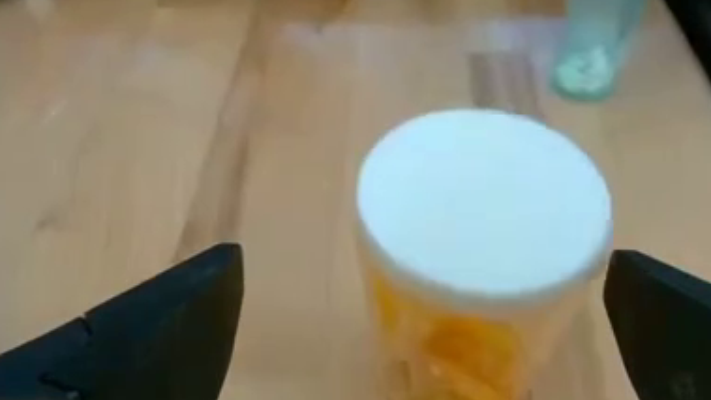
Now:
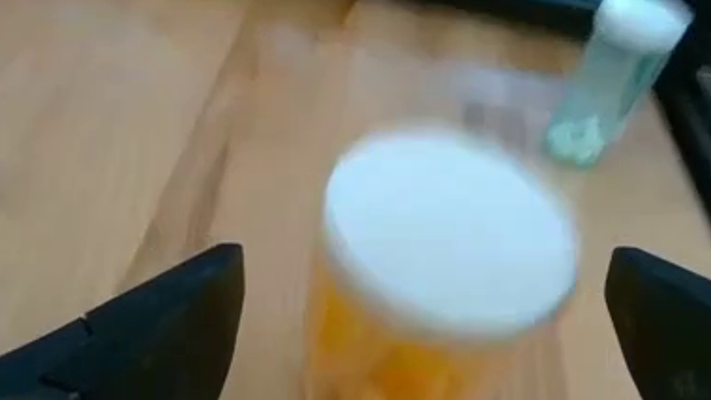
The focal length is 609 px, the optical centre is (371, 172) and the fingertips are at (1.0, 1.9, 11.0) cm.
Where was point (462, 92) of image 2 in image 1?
[466, 50]
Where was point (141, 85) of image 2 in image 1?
[163, 103]
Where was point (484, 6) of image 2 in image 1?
out of view
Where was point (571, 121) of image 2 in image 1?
[576, 55]
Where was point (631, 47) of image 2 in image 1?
out of view
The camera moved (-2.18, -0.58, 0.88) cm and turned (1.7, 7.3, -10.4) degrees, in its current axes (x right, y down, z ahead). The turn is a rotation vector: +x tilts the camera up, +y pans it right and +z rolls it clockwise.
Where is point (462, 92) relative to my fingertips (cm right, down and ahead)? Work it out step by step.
Match in image 1: (466, 50)
Lens distortion: small
Corrected for the turn = (466, 50) rotated by (-1.7, -7.3, 10.4) degrees = (406, 82)
Shift in x = 406 - 462 = -56 px
Pixels from centre = 406 - 371 = 35 px
Depth = (focal length * move right - pixels from centre * move ahead) / shift = (609 * (-2.18) - 35 * 0.88) / (-56) = (-1327.62 - 30.8) / (-56) = -1358.42 / (-56) = 24.3 cm
Right of the camera = (x - centre x) * depth / focal length = (462 - 371) * 24.3 / 609 = 3.6 cm
Down from the camera = (y - centre y) * depth / focal length = (92 - 172) * 24.3 / 609 = -3.2 cm
From the fingertips = (right, down, depth) - fingertips = (3.6, -3.2, 24.3) - (1.0, 1.9, 11.0) = (2.6, -5.1, 13.3) cm
Would closing now pinch that exact spot? no
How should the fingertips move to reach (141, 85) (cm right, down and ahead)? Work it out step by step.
Match in image 1: (163, 103)
Lens distortion: small
Corrected for the turn = (163, 103) rotated by (-1.7, -7.3, 10.4) degrees = (89, 73)
Shift in x = 89 - 141 = -52 px
Pixels from centre = 89 - 371 = -282 px
Depth = (focal length * move right - pixels from centre * move ahead) / shift = (609 * (-2.18) - (-282) * 0.88) / (-52) = (-1327.62 - (-248.16)) / (-52) = -1079.46 / (-52) = 20.8 cm
Right of the camera = (x - centre x) * depth / focal length = (141 - 371) * 20.8 / 609 = -7.9 cm
Down from the camera = (y - centre y) * depth / focal length = (85 - 172) * 20.8 / 609 = -3.0 cm
From the fingertips = (right, down, depth) - fingertips = (-7.9, -3.0, 20.8) - (1.0, 1.9, 11.0) = (-8.9, -4.9, 9.8) cm
Would closing now pinch that exact spot? no
